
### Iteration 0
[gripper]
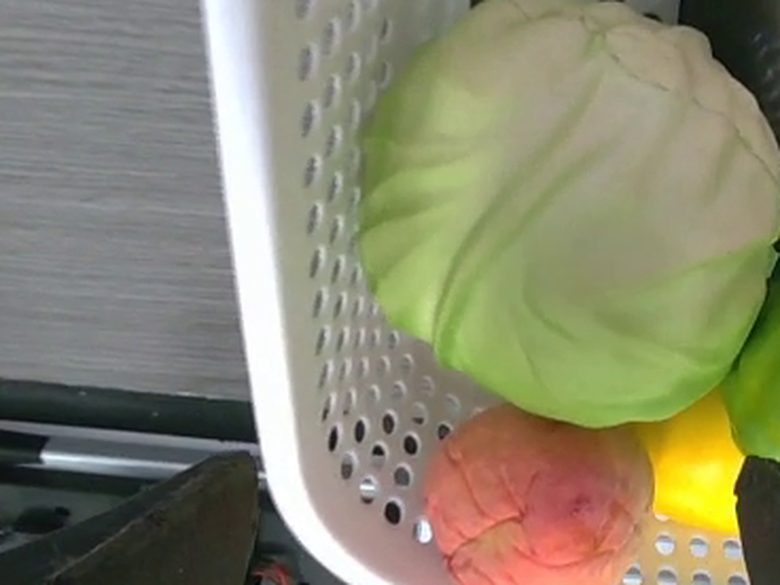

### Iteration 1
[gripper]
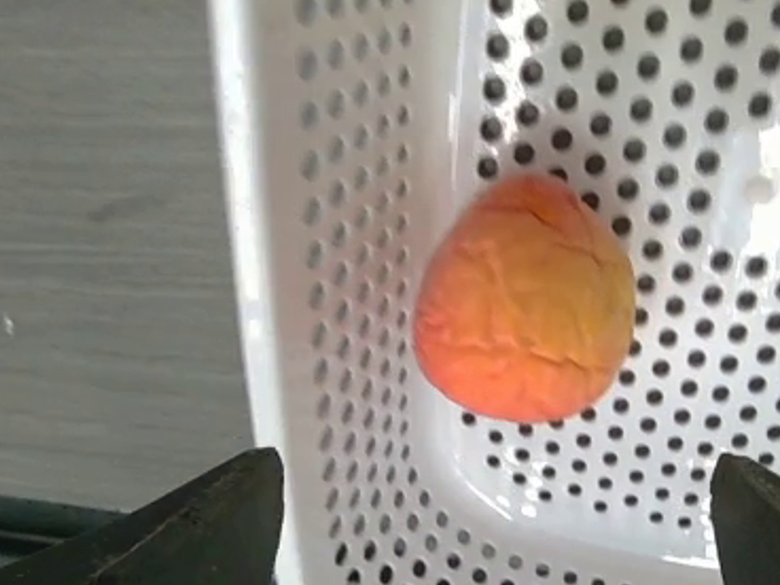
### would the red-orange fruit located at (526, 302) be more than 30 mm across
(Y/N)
Y

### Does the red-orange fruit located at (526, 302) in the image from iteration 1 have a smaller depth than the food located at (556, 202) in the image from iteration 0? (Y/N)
N

